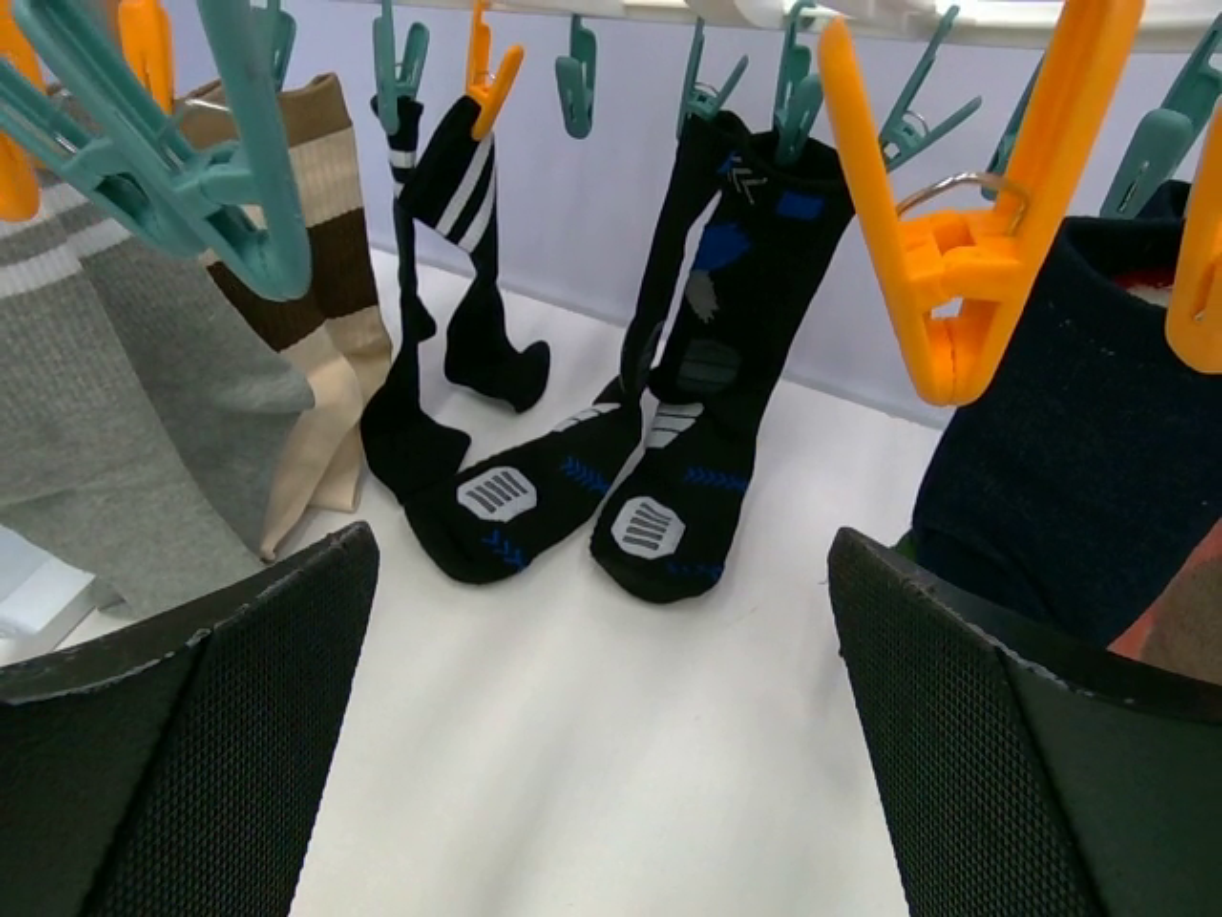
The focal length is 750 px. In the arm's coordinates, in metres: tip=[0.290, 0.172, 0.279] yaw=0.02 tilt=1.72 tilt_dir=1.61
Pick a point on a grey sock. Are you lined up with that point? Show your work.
Grey sock: pixel (96, 482)
Where the gripper would land if lowered straight down: below the picture
Gap right in the picture ≈ -0.189 m
Gap up in the picture ≈ 0.107 m
Picture right, in the arm's axes = (cos(yaw), sin(yaw)) = (cos(0.02), sin(0.02)) = (1.000, 0.020)
Picture up, in the arm's axes = (-sin(yaw), cos(yaw)) = (-0.020, 1.000)
Move = gap right · picture right + gap up · picture up = -0.189 · (1.000, 0.020) + 0.107 · (-0.020, 1.000) = (-0.191, 0.103) m
New position = tip + move = (0.290, 0.172) + (-0.191, 0.103) = (0.099, 0.275) m
Distance to move = √((-0.191)² + 0.103²) = 0.217 m
Lined up (within 0.02 m)? 0.217 ≥ 0.02, so no
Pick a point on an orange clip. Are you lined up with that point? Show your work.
Orange clip: pixel (485, 90)
Where the gripper would land if lowered straight down: below the picture
Gap right in the picture ≈ -0.070 m
Gap up in the picture ≈ 0.349 m
Picture right, in the arm's axes = (cos(yaw), sin(yaw)) = (cos(0.02), sin(0.02)) = (1.000, 0.020)
Picture up, in the arm's axes = (-sin(yaw), cos(yaw)) = (-0.020, 1.000)
Move = gap right · picture right + gap up · picture up = -0.070 · (1.000, 0.020) + 0.349 · (-0.020, 1.000) = (-0.077, 0.348) m
New position = tip + move = (0.290, 0.172) + (-0.077, 0.348) = (0.213, 0.520) m
Distance to move = √((-0.077)² + 0.348²) = 0.356 m
Lined up (within 0.02 m)? 0.356 ≥ 0.02, so no
